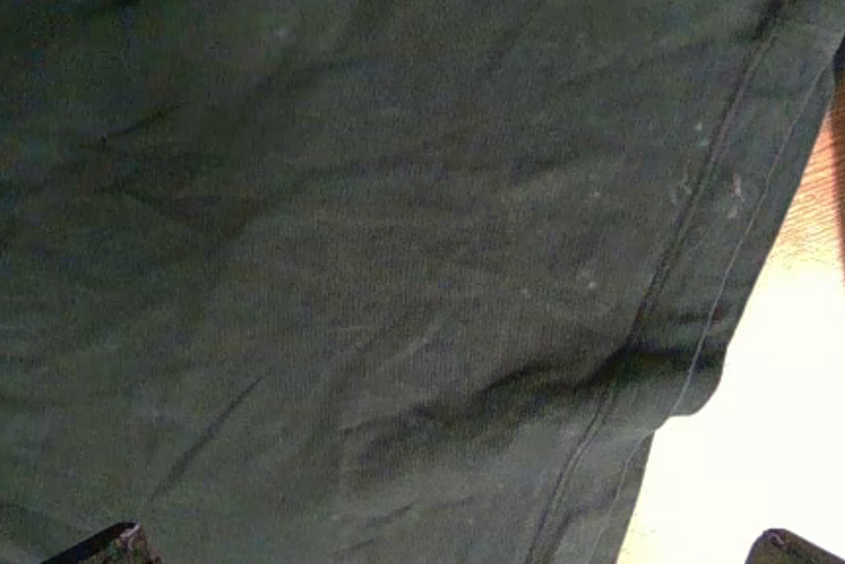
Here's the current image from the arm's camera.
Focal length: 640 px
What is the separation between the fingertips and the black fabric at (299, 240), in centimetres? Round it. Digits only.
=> 16
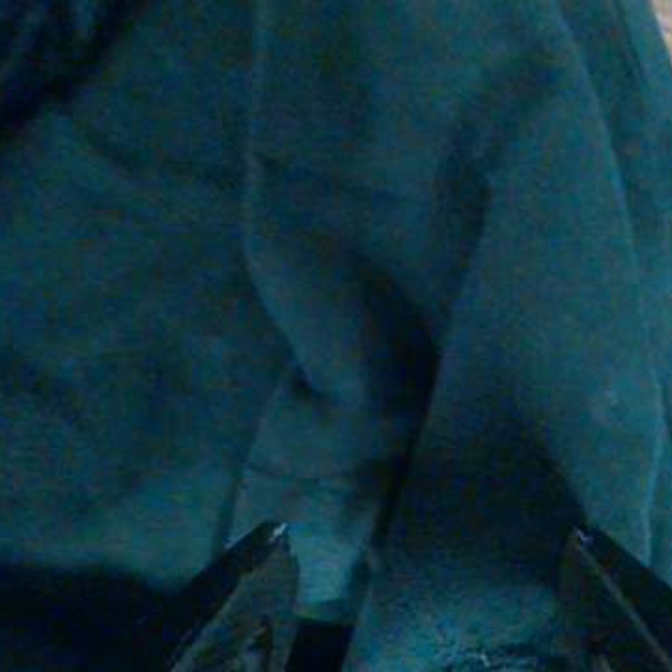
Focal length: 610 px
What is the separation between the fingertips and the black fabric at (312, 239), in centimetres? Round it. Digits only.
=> 6
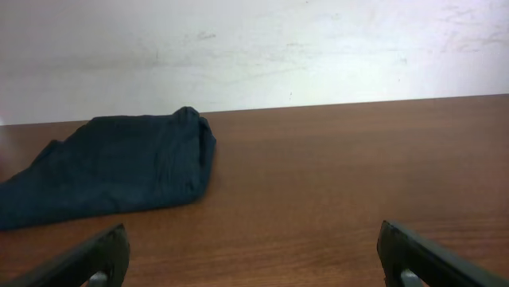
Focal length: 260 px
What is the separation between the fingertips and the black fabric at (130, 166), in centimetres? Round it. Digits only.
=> 33
